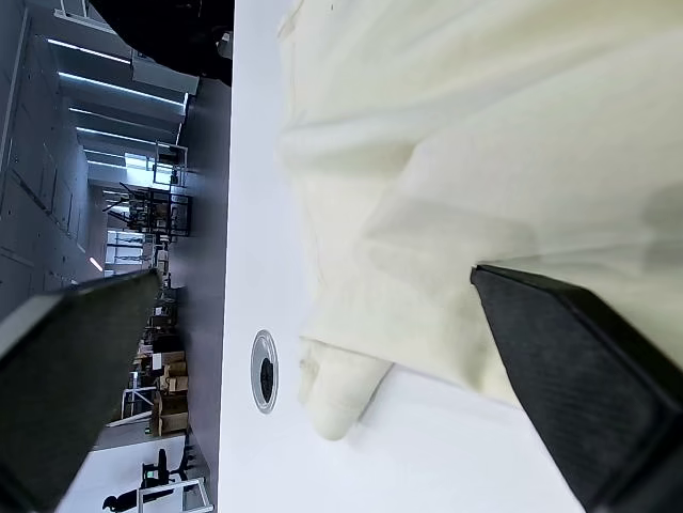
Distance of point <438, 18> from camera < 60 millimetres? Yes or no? no
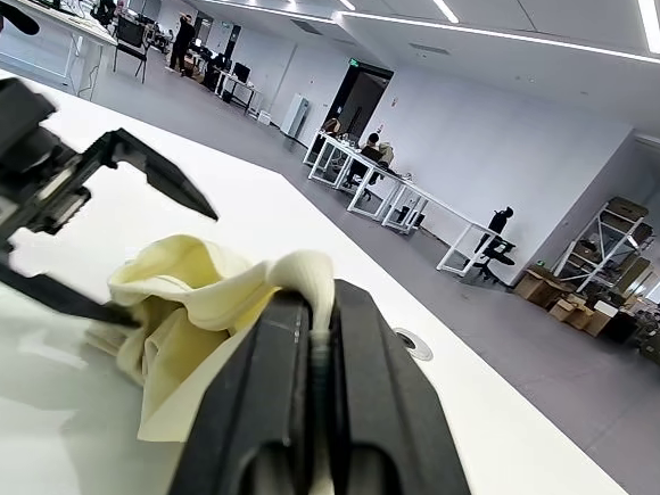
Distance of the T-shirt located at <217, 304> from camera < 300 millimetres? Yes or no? yes
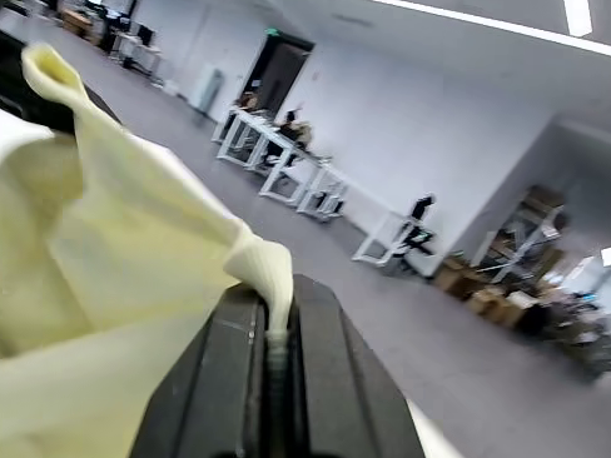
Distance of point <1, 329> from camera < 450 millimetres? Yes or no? yes
